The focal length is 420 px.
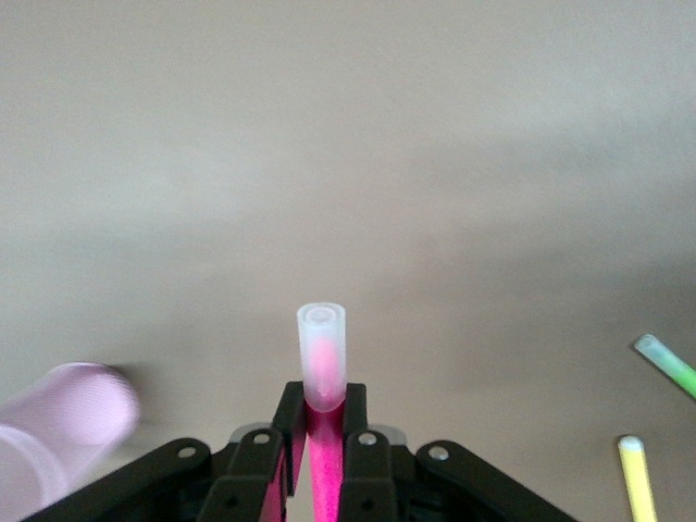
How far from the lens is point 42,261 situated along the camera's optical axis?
35.1 cm

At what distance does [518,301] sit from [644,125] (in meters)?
0.15

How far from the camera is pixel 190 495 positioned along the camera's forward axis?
107 millimetres

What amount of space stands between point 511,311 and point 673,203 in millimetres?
141

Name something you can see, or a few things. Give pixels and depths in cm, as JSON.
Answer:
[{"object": "pink marker", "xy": [321, 359], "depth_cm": 14.3}]

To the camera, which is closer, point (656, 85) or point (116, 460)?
point (656, 85)

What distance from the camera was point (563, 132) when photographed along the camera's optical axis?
304 millimetres

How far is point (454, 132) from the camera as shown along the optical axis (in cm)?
30.9

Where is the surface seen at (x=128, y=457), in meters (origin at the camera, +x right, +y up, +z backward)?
(-0.206, -0.177, -0.387)

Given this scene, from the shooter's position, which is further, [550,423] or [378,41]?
[550,423]

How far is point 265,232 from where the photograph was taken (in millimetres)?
334

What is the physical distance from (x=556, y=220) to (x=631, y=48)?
126mm

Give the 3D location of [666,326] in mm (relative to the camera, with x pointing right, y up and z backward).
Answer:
(249, -48, -330)

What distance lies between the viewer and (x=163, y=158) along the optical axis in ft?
1.07

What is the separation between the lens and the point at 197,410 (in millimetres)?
372

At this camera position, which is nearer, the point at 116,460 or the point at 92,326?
the point at 92,326

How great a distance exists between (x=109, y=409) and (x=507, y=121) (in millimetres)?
392

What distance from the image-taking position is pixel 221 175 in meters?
0.33
